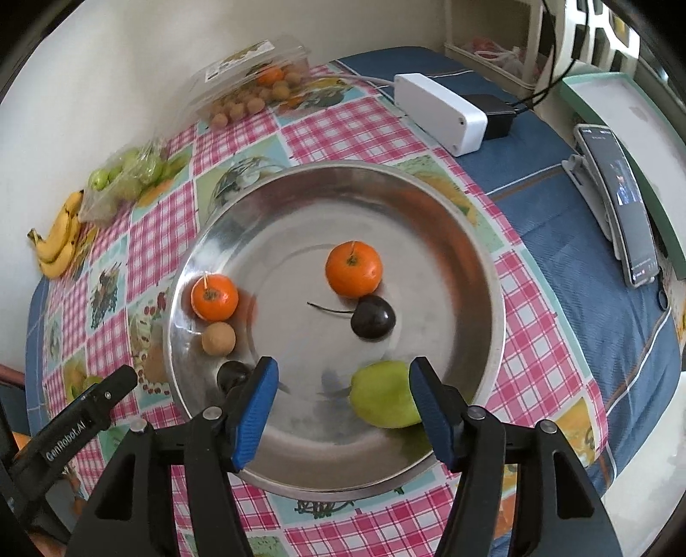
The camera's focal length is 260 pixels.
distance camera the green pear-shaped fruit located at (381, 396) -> Looks like 12.8 centimeters.
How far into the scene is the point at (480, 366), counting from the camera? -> I'd estimate 12.5 centimeters.
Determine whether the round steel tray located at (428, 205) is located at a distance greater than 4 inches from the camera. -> yep
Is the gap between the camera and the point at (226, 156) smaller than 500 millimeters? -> yep
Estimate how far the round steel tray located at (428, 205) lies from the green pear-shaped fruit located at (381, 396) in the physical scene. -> About 12.5 centimeters, straight-line.
